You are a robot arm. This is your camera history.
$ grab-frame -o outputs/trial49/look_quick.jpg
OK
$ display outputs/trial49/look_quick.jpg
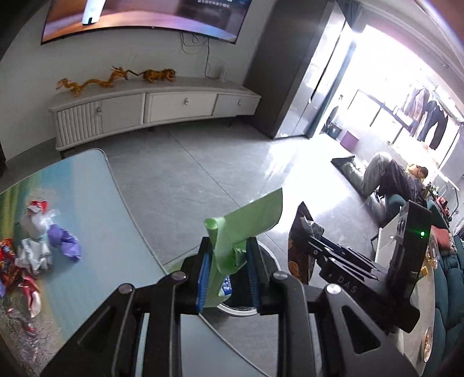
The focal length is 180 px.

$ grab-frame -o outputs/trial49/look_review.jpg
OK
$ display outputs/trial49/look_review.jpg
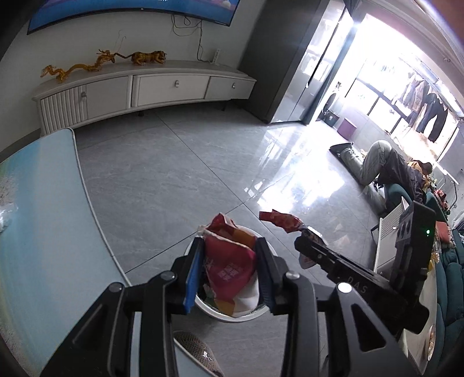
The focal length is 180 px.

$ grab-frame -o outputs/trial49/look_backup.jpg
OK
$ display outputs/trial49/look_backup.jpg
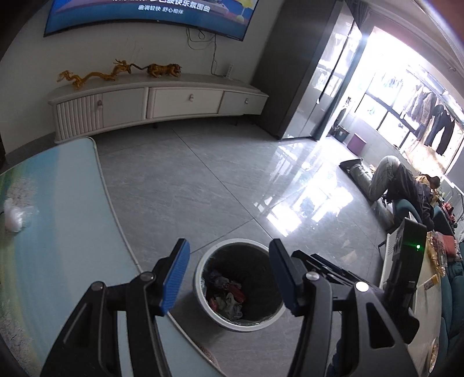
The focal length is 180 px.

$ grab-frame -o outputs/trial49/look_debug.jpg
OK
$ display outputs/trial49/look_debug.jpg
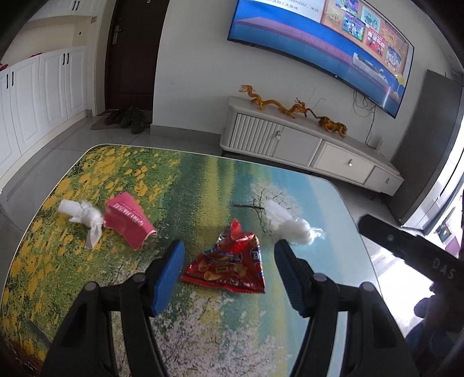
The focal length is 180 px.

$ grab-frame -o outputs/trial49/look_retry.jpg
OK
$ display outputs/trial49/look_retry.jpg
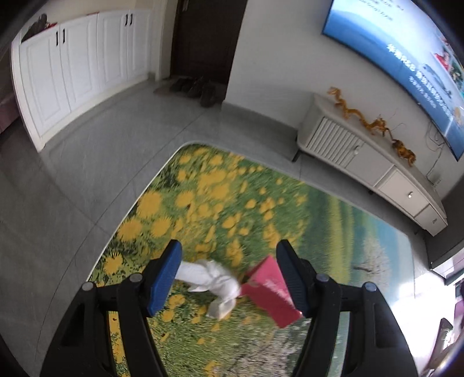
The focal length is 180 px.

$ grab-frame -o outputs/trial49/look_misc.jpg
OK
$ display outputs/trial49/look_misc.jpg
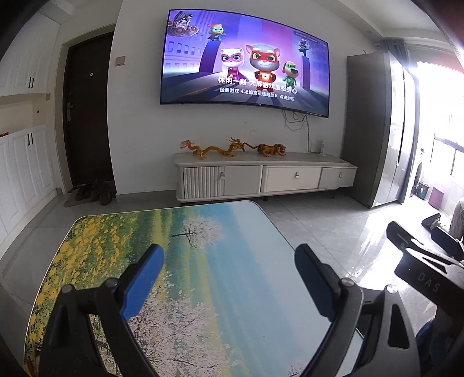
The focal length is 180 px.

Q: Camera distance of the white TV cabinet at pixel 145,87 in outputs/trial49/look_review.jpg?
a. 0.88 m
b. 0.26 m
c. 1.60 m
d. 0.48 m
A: a
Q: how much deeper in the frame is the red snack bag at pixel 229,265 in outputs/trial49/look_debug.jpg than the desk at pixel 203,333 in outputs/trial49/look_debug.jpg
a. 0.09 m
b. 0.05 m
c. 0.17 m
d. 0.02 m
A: b
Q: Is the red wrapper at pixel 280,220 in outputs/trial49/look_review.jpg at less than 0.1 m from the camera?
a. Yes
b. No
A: b
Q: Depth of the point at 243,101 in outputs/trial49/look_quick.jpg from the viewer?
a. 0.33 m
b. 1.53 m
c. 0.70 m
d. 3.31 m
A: b
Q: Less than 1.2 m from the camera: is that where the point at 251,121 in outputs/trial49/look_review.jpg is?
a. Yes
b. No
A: b
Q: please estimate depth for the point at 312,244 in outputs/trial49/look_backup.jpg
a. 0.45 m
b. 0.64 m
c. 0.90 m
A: c
